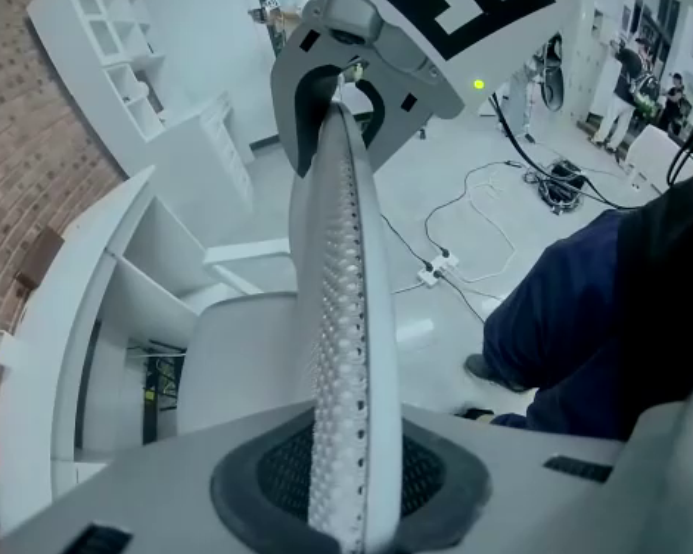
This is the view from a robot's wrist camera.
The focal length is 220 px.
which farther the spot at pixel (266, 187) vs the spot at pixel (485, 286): the spot at pixel (266, 187)
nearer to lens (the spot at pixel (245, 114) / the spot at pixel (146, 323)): the spot at pixel (146, 323)
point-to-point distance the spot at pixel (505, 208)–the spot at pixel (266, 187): 1.69 m
